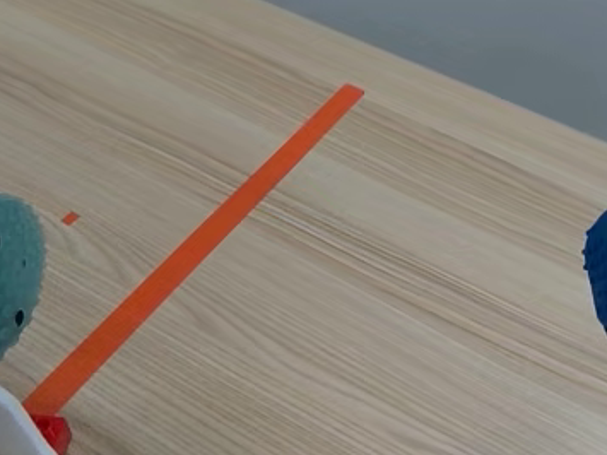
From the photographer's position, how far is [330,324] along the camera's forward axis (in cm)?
42.0

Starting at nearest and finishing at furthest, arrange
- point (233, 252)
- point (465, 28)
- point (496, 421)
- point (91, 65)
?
point (496, 421), point (233, 252), point (91, 65), point (465, 28)

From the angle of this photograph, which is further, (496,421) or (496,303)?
(496,303)

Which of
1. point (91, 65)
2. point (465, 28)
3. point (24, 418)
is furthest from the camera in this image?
point (465, 28)

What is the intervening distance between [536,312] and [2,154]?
390mm

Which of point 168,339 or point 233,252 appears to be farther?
point 233,252

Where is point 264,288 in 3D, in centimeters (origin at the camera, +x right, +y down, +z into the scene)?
(-2.4, 3.9, 43.6)

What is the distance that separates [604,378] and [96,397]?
300 mm

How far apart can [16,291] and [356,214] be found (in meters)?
0.38

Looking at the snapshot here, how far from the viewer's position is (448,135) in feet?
1.76

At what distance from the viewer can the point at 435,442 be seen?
37.3 cm

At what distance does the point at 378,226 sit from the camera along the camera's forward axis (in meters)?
0.47

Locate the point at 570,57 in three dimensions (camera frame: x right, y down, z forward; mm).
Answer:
(493, -315, 1184)

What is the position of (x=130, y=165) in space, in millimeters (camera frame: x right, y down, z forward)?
(-124, -46, 499)

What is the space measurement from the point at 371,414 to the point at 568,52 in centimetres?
100.7

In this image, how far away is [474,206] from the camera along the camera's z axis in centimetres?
48.8

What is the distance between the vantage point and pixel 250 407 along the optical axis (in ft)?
1.26

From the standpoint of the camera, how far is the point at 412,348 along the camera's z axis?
1.348ft

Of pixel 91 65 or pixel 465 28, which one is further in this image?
pixel 465 28

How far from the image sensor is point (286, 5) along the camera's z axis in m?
1.04

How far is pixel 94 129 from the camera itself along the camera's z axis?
0.52 m

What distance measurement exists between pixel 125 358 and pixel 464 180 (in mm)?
272

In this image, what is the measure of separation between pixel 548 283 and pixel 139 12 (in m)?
0.43
